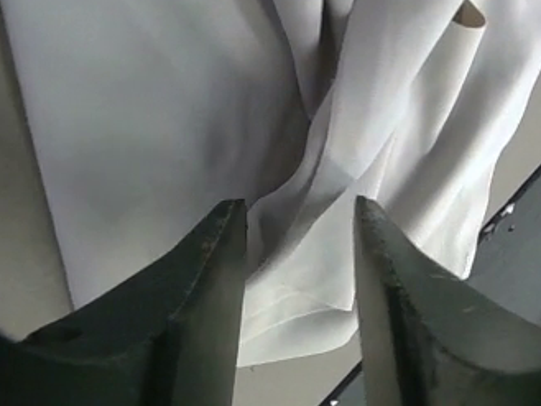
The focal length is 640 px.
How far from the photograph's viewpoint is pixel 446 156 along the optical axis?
19.9 cm

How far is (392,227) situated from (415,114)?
0.239ft

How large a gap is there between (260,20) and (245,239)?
0.166 ft

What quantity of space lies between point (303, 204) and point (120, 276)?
5.1cm

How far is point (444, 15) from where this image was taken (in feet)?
0.439

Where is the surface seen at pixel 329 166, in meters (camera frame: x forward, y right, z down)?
(0.138, 0.013, -0.008)

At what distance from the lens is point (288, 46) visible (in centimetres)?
15.4

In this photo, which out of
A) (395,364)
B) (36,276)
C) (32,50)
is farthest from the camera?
(36,276)

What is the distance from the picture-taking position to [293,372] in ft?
0.709

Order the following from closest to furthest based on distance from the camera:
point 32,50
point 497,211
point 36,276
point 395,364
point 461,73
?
point 395,364 → point 32,50 → point 36,276 → point 461,73 → point 497,211

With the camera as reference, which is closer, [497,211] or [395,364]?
[395,364]

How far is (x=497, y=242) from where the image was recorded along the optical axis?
9.34 inches

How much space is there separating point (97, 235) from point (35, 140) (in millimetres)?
29

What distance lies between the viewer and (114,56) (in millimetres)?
135

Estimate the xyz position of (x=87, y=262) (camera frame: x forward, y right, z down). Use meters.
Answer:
(0.157, -0.043, 0.014)

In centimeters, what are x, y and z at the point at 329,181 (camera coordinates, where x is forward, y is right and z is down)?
(14.0, 1.3, -0.5)

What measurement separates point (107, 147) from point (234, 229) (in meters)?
0.038

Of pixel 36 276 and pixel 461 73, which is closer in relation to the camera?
pixel 36 276

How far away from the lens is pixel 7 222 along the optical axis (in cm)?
14.2

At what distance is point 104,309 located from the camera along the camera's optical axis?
0.088 meters

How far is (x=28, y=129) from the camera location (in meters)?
0.134

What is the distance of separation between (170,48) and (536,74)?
117mm
